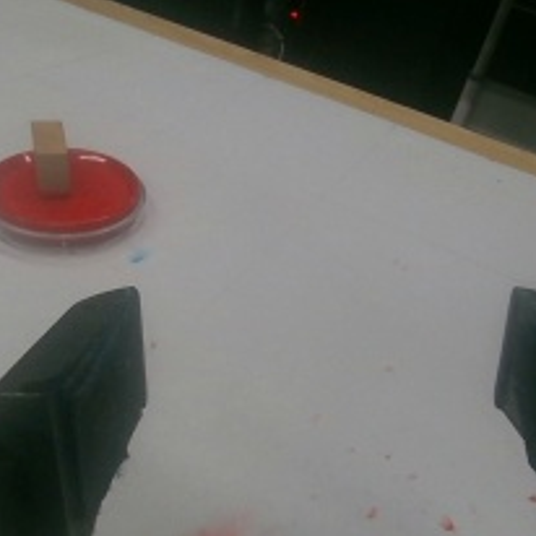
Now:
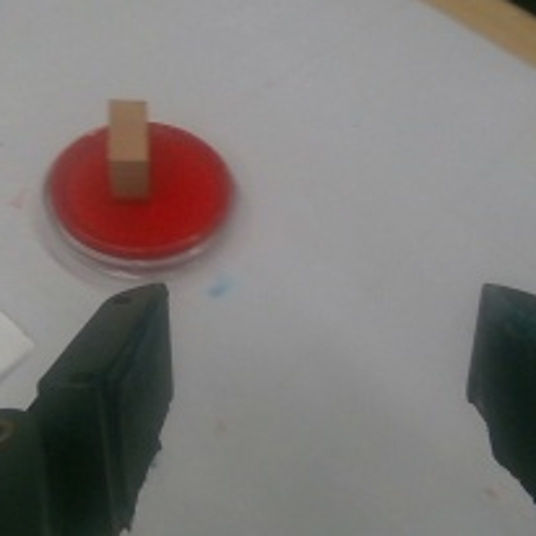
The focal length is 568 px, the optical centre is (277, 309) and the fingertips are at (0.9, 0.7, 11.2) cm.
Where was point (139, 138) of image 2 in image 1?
[59, 146]
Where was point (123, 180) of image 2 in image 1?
[49, 174]
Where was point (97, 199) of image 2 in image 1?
[26, 194]
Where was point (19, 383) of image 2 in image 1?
out of view
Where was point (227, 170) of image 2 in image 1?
[134, 175]
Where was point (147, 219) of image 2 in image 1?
[70, 207]
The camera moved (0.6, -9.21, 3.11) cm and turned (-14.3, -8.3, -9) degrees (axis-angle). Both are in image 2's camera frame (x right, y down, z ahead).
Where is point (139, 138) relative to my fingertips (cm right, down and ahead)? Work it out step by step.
Same point in image 1: (59, 146)
Lens distortion: small
Without the rotation = (59, 146) rotated by (14.3, 8.3, 9) degrees = (171, -41)
Disparity in y = -41 − 138 = -179 px
Pixels from centre = -41 − 309 = -350 px
Depth = (focal length × move down − pixels from centre × move ahead) ÷ disparity = (568 × (-9.21) − (-350) × 3.11) ÷ (-179) = (-5231.28 − (-1088.5)) ÷ (-179) = -4142.78 ÷ (-179) = 23.1 cm
Right of the camera = (x − centre x) × depth ÷ focal length = (139 − 277) × 23.1 ÷ 568 = -5.6 cm
Down from the camera = (y − centre y) × depth ÷ focal length = (138 − 309) × 23.1 ÷ 568 = -7.0 cm
From the fingertips = (right, down, depth) − fingertips = (-5.6, -7.0, 23.1) − (0.9, 0.7, 11.2) = (-6.5, -7.7, 11.9) cm
Between the fingers? no
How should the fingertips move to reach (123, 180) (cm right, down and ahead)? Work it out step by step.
Same point in image 1: (49, 174)
Lens distortion: small
Without the rotation = (49, 174) rotated by (14.3, 8.3, 9) degrees = (158, -9)
Disparity in y = -9 − 180 = -189 px
Pixels from centre = -9 − 309 = -318 px
Depth = (focal length × move down − pixels from centre × move ahead) ÷ disparity = (568 × (-9.21) − (-318) × 3.11) ÷ (-189) = (-5231.28 − (-988.98)) ÷ (-189) = -4242.3 ÷ (-189) = 22.4 cm
Right of the camera = (x − centre x) × depth ÷ focal length = (123 − 277) × 22.4 ÷ 568 = -6.1 cm
Down from the camera = (y − centre y) × depth ÷ focal length = (180 − 309) × 22.4 ÷ 568 = -5.1 cm
From the fingertips = (right, down, depth) − fingertips = (-6.1, -5.1, 22.4) − (0.9, 0.7, 11.2) = (-7.0, -5.8, 11.2) cm
Between the fingers? no
